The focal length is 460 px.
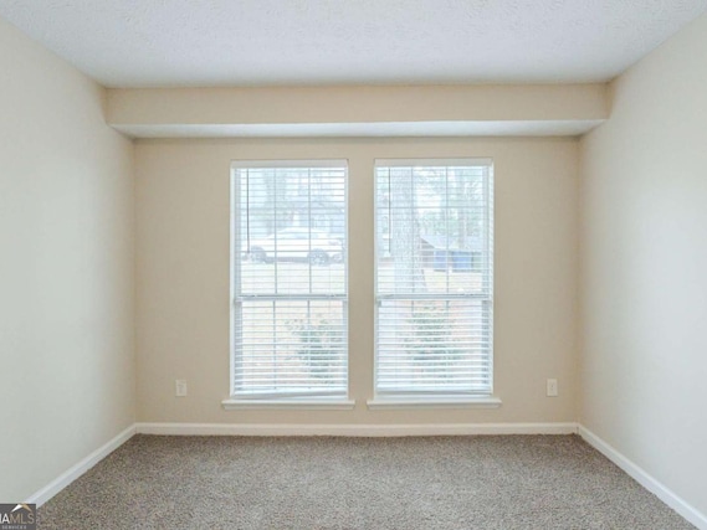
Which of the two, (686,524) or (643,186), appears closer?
(686,524)

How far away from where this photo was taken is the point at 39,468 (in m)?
2.56

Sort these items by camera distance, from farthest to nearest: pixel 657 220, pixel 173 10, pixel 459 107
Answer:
pixel 459 107 → pixel 657 220 → pixel 173 10

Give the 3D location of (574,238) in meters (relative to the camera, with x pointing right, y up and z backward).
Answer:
(1.71, 0.20, -3.54)

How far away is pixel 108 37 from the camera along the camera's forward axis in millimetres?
2519

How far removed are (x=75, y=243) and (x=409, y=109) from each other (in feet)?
7.77

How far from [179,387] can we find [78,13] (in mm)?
2581

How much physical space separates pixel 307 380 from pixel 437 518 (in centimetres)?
149

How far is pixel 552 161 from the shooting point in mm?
3526

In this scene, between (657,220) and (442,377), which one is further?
(442,377)

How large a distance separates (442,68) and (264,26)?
117 centimetres

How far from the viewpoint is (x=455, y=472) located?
9.63ft

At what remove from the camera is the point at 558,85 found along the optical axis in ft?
10.4

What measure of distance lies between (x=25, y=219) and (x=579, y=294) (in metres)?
3.70

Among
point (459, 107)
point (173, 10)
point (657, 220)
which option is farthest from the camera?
point (459, 107)

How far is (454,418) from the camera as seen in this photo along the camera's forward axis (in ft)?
11.7

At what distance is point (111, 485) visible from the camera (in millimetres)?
2777

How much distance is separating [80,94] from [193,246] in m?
1.25

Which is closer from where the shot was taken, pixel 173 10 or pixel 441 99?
pixel 173 10

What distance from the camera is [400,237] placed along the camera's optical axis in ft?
11.7

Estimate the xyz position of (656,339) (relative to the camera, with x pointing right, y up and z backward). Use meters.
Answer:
(1.76, -0.43, -2.65)

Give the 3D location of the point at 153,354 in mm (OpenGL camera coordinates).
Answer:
(-1576, -704, -3599)

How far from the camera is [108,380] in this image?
3.26m
